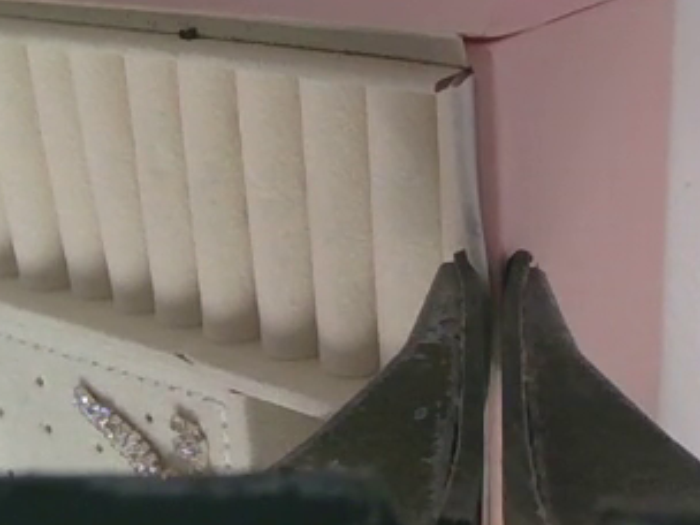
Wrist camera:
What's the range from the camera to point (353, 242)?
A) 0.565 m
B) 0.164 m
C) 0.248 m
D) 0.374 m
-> B
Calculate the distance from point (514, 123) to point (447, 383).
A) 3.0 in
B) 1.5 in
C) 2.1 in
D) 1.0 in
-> C
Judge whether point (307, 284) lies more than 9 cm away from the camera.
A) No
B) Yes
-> B
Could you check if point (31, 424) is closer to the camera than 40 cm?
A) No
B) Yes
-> B
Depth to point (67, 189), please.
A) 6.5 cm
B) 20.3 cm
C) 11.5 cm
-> B
